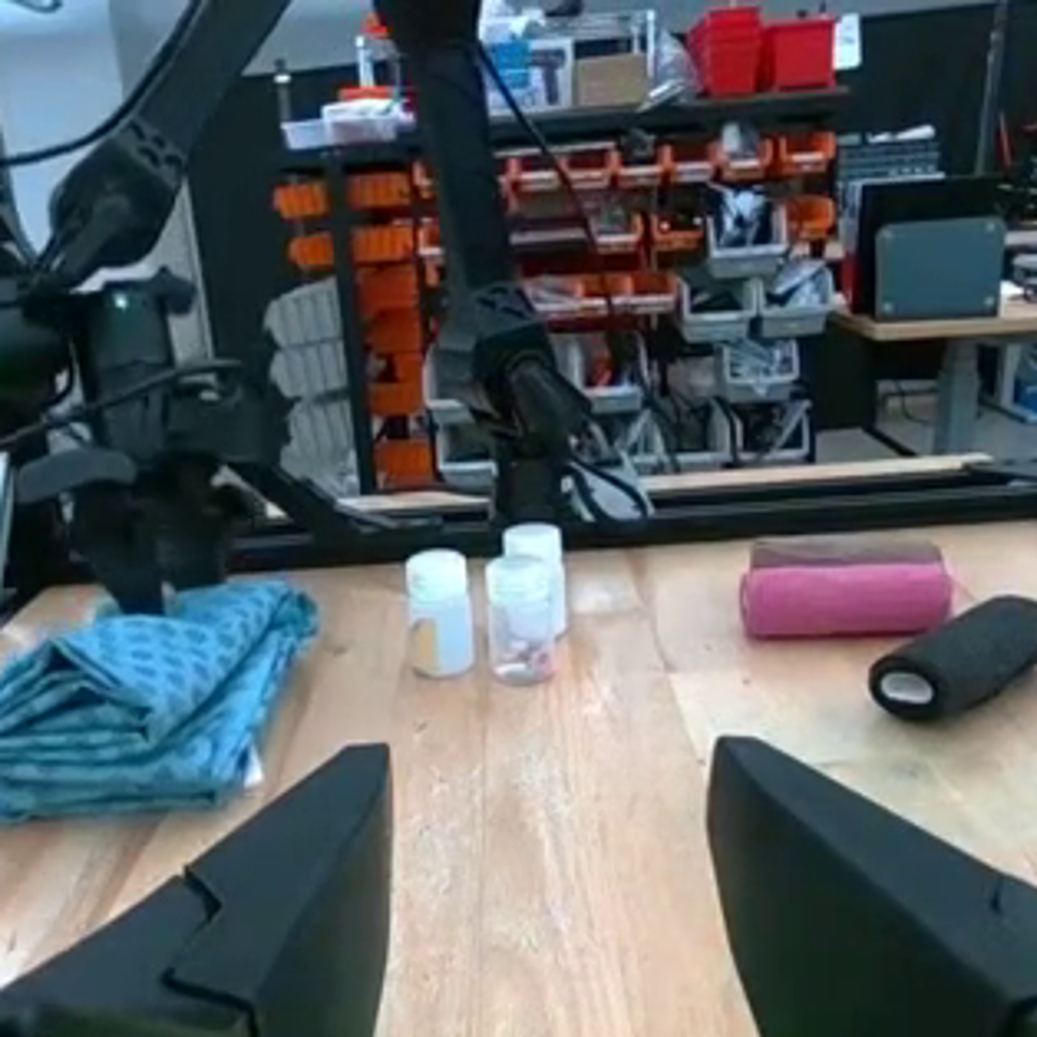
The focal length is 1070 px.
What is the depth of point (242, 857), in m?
0.077
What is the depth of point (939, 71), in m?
4.624
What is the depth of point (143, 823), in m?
0.454
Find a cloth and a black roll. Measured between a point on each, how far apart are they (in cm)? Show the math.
Cloth: pixel (113, 724), depth ≈ 46.5 cm
Black roll: pixel (949, 672), depth ≈ 46.6 cm
Offset in the image plane ≈ 36.6 cm
Depth offset = 46.6 - 46.5 = 0.1 cm
Total distance = √(offset in the image plane² + depth offset²) = √(36.6² + 0.1²) = 36.6 cm
